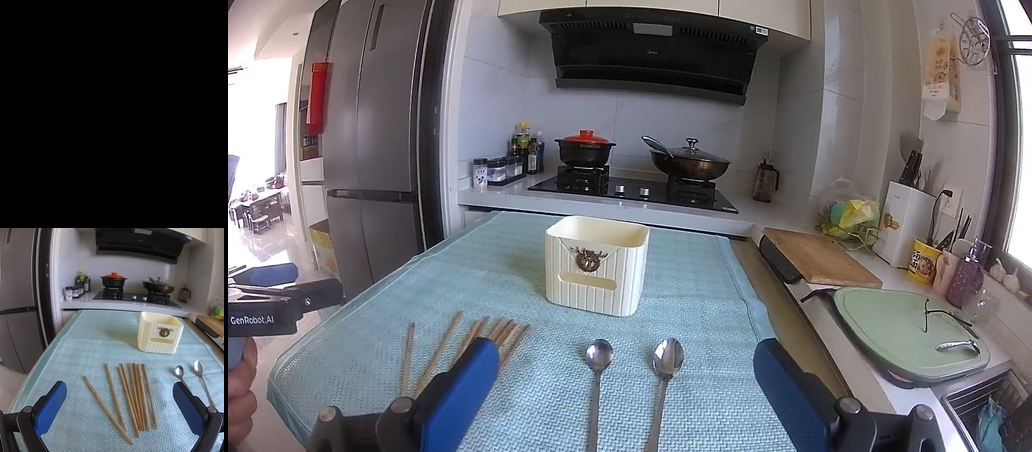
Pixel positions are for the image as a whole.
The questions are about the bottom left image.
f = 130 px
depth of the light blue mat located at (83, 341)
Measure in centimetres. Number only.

52.9

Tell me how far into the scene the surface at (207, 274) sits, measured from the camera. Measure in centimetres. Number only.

81.0

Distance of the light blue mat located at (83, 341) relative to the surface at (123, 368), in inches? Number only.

8.8

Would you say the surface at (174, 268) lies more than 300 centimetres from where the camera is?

no

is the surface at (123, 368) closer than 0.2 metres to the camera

no

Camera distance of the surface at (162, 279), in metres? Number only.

1.274

